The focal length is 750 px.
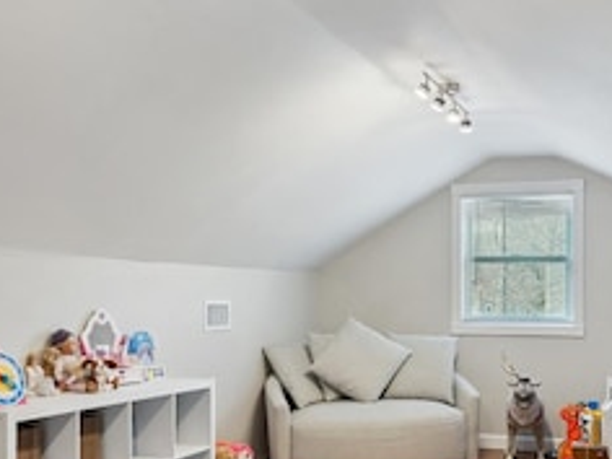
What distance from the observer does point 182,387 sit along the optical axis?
404 centimetres

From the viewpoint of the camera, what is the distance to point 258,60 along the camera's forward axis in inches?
128

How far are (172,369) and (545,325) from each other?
2786mm

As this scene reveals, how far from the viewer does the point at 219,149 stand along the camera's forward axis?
12.4ft

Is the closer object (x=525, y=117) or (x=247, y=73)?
(x=247, y=73)

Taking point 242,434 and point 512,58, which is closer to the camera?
point 512,58

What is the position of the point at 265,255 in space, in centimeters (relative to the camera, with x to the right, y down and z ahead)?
(-24, 20, 539)

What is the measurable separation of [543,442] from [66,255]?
10.7 ft

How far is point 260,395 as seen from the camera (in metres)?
5.44

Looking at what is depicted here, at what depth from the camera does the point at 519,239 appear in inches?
229

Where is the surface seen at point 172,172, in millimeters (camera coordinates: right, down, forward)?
(-591, -244, 3769)

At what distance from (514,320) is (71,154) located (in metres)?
3.67

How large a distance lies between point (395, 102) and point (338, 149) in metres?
0.45

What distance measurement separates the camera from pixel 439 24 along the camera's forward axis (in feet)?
9.69

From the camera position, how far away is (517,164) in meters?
5.77

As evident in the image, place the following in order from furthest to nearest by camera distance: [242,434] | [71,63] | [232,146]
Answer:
[242,434] > [232,146] > [71,63]

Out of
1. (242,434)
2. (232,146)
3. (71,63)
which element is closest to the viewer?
(71,63)

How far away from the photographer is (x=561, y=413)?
517cm

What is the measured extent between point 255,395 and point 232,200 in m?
1.68

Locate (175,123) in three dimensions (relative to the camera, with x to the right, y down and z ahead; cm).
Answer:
(-52, -43, 342)

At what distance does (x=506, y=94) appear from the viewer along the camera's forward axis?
3826 millimetres

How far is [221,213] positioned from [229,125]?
2.91ft
